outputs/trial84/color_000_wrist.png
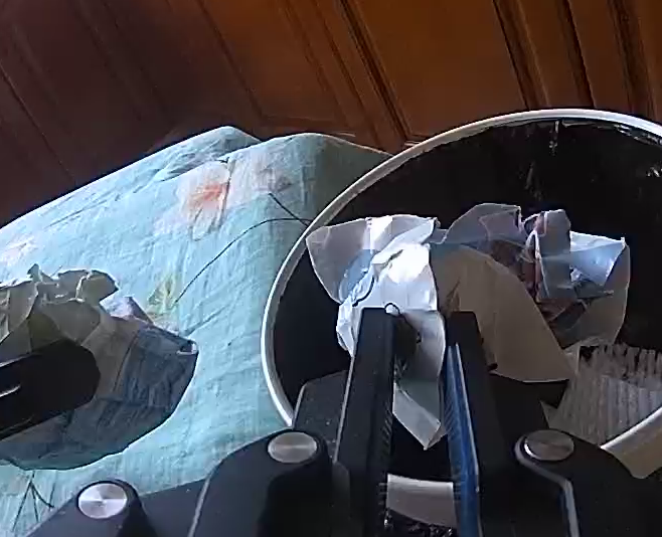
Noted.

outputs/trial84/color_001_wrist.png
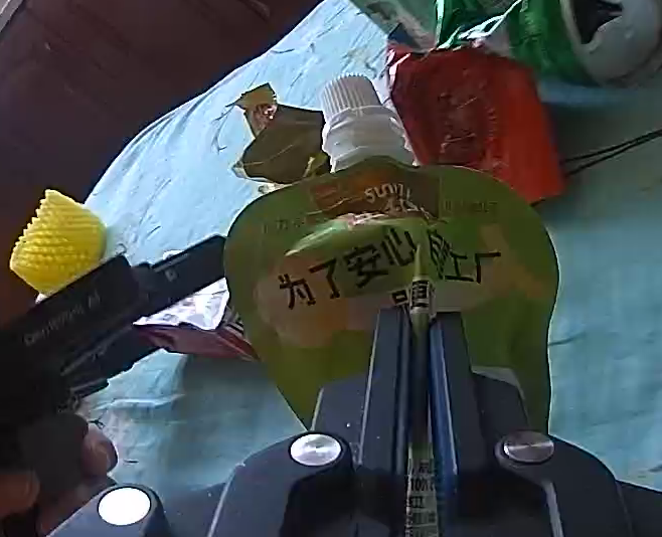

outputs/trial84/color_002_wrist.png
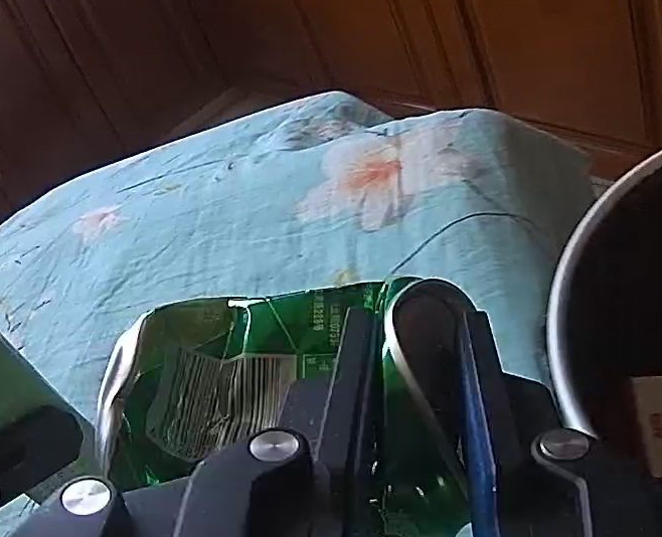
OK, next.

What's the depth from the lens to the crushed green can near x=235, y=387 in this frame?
12.8 cm
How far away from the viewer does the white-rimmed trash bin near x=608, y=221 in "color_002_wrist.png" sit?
23.0 cm
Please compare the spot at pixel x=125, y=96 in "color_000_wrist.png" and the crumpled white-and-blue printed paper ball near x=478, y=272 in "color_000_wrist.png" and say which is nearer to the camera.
the crumpled white-and-blue printed paper ball near x=478, y=272 in "color_000_wrist.png"
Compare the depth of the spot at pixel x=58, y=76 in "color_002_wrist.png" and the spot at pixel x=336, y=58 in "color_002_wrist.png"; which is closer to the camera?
the spot at pixel x=336, y=58 in "color_002_wrist.png"
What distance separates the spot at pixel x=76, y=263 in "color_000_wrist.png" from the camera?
46.5 cm
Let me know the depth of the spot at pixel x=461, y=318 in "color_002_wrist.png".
11.5 cm
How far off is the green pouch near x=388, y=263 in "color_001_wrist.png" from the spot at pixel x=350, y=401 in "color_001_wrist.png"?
3.2 cm
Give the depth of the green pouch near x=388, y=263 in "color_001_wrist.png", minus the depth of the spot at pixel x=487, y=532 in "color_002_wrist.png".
4.2 cm
